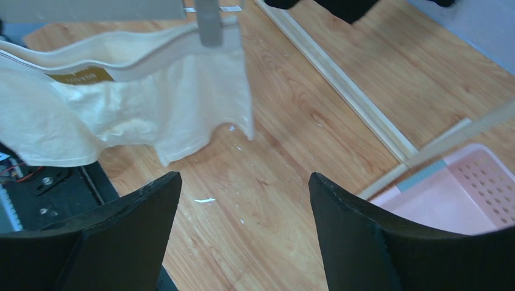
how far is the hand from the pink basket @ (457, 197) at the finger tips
That's about 432 mm.
